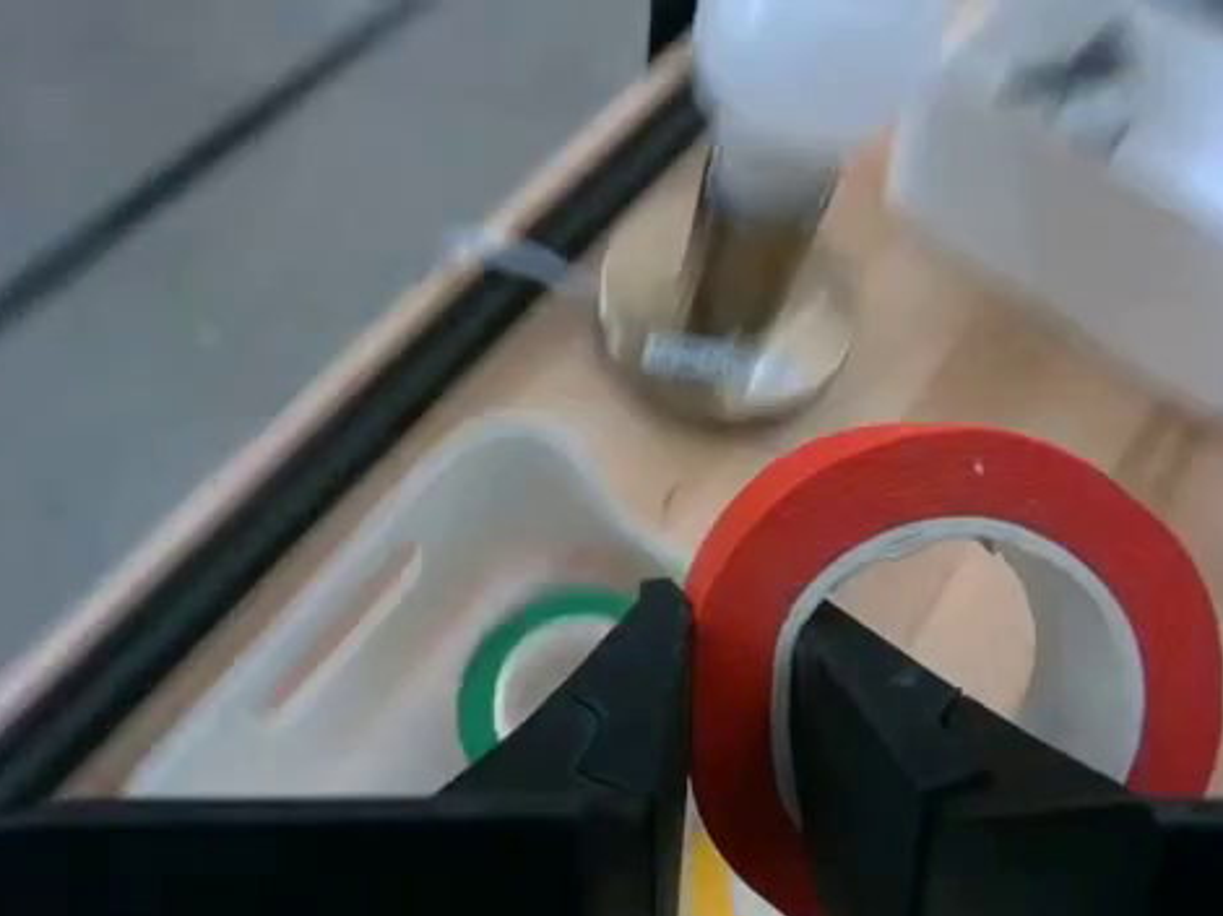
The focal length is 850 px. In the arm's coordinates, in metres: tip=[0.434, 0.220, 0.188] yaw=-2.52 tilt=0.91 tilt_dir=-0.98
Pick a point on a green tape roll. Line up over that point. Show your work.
Green tape roll: pixel (560, 602)
Going straight down, the gripper lands at: (735, 624)
Gap right in the image ≈ -0.032 m
Gap up in the image ≈ 0.051 m
Image right, in the arm's axes = (cos(yaw), sin(yaw)) = (cos(-2.52), sin(-2.52)) = (-0.813, -0.582)
Image up, in the arm's axes = (-sin(yaw), cos(yaw)) = (0.582, -0.813)
Move = gap right × image right + gap up × image up = -0.032 × (-0.813, -0.582) + 0.051 × (0.582, -0.813) = (0.056, -0.023) m
Target = tip + move = (0.434, 0.220) + (0.056, -0.023) = (0.490, 0.197) m
Distance to move = √(0.056² + (-0.023)²) = 0.061 m
Lined up already (within 0.02 m)? 0.061 ≥ 0.02, so no
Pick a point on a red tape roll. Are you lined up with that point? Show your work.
Red tape roll: pixel (873, 480)
Going straight down, the gripper lands at: (735, 624)
Gap right in the image ≈ 0.012 m
Gap up in the image ≈ 0.007 m
Image right, in the arm's axes = (cos(yaw), sin(yaw)) = (cos(-2.52), sin(-2.52)) = (-0.813, -0.582)
Image up, in the arm's axes = (-sin(yaw), cos(yaw)) = (0.582, -0.813)
Move = gap right × image right + gap up × image up = 0.012 × (-0.813, -0.582) + 0.007 × (0.582, -0.813) = (-0.006, -0.013) m
Target = tip + move = (0.434, 0.220) + (-0.006, -0.013) = (0.428, 0.207) m
Distance to move = √((-0.006)² + (-0.013)²) = 0.014 m
Lined up (within 0.02 m)? 0.014 < 0.02, so yes
